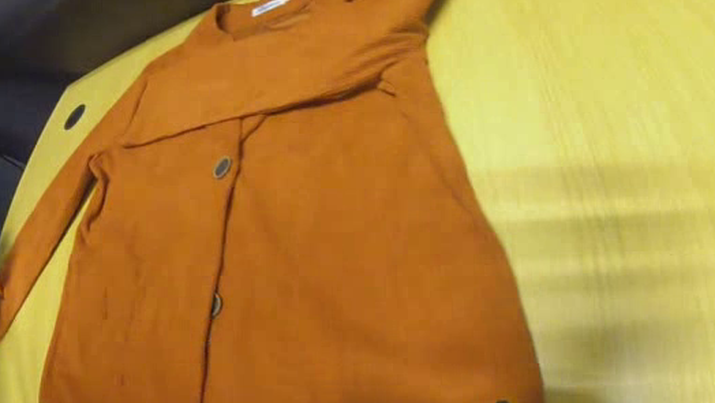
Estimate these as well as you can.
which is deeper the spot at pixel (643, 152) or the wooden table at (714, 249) The spot at pixel (643, 152).
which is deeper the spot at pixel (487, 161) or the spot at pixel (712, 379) The spot at pixel (487, 161).
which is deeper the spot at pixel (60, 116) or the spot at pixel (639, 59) The spot at pixel (60, 116).
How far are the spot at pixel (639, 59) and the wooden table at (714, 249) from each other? Approximately 18.3 centimetres.
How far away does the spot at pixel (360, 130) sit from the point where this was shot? Approximately 34.0 centimetres.
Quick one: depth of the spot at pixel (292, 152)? Approximately 35.7 centimetres.
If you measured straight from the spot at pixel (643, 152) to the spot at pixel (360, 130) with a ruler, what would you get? Approximately 21.0 centimetres.
